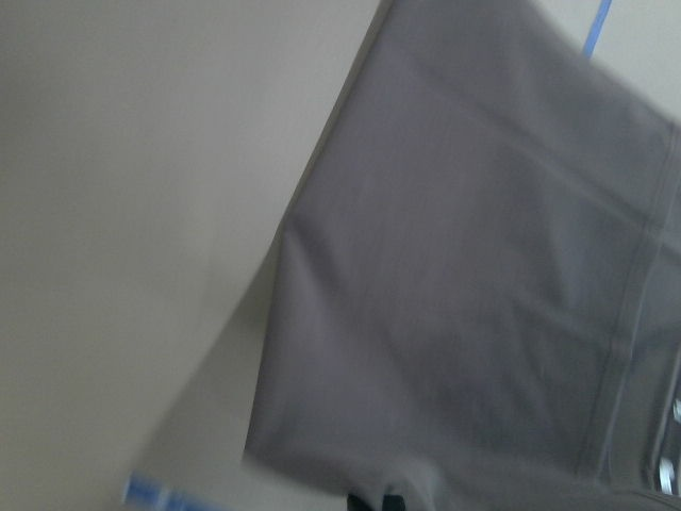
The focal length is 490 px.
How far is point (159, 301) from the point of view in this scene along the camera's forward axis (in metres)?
0.284

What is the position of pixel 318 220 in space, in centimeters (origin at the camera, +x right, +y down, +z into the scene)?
(-1.4, -2.4, 31.9)

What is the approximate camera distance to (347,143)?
33.3 centimetres

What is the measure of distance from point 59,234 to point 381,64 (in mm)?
234

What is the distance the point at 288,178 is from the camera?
31.8 centimetres

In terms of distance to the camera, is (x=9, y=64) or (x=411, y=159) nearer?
(x=9, y=64)

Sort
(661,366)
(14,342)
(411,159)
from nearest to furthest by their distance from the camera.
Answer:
(14,342) < (411,159) < (661,366)

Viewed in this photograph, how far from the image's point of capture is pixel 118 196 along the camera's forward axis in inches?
11.11

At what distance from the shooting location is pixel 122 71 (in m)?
0.290

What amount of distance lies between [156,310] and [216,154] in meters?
0.100

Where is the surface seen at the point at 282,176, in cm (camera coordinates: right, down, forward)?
(-3.7, -5.3, 31.7)

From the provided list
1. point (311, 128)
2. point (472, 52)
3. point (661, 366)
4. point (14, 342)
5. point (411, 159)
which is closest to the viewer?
point (14, 342)

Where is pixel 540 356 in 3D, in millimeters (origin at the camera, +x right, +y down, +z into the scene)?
(150, 74, 374)

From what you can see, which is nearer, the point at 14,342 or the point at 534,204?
the point at 14,342

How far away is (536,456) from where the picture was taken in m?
0.365

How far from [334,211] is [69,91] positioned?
16.8cm

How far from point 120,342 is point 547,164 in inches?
13.09

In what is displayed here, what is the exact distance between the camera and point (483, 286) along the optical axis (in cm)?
36.2

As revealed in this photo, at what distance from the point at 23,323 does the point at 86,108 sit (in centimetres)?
12.4

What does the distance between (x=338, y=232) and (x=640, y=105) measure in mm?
315

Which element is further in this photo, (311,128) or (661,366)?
(661,366)

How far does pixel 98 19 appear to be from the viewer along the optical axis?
28.8 centimetres

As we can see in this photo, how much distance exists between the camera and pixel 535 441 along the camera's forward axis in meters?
0.366
